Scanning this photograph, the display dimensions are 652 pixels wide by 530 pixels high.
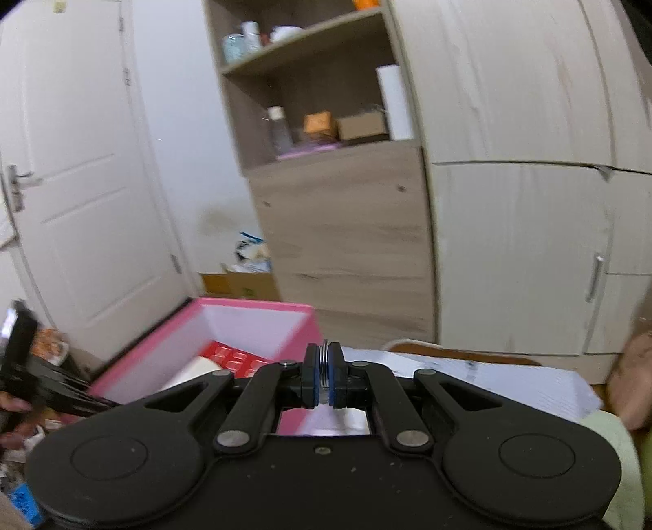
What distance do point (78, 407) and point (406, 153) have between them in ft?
2.19

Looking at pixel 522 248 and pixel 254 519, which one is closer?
pixel 254 519

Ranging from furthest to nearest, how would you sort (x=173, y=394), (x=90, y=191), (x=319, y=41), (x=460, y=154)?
1. (x=90, y=191)
2. (x=319, y=41)
3. (x=460, y=154)
4. (x=173, y=394)

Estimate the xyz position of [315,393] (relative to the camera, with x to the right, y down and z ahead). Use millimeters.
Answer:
(-2, 34, 91)

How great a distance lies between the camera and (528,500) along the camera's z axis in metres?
0.03

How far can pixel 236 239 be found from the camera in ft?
4.68

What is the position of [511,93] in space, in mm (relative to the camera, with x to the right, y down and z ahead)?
(334, -335, 381)

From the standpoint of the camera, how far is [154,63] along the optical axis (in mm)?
1086

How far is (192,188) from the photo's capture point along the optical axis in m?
1.39

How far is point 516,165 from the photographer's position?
441 millimetres

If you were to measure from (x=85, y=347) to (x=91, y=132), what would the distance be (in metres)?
1.01

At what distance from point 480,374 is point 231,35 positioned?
3.150 ft

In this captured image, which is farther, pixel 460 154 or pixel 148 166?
pixel 148 166

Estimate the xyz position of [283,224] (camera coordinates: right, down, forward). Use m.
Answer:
(-0.101, -0.154, 0.785)

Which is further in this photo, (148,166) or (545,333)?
(148,166)

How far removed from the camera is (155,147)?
4.446 feet

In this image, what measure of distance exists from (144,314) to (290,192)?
3.685 feet

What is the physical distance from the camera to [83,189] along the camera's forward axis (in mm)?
1021

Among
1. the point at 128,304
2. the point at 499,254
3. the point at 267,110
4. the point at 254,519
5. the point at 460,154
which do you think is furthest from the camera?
the point at 128,304

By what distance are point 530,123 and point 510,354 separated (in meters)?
0.52

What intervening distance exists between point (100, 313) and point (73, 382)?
114.7 cm

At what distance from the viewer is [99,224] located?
1.12 m

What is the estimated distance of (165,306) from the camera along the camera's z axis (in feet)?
4.91
